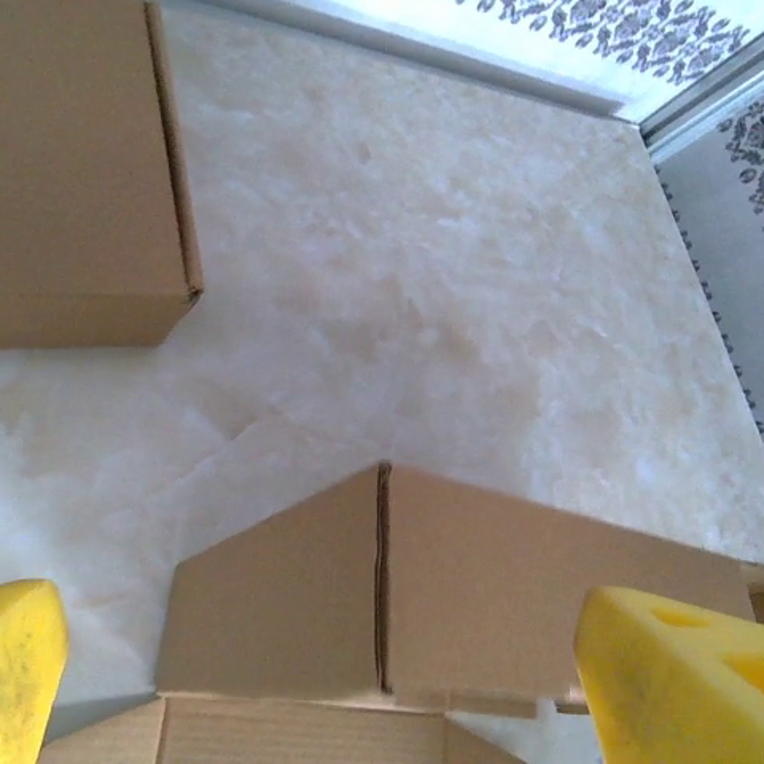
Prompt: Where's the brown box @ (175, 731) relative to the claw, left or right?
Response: left

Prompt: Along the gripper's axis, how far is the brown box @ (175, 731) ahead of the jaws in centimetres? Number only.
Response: 9.1

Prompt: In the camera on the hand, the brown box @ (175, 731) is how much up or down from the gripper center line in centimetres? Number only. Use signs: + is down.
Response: 15.7

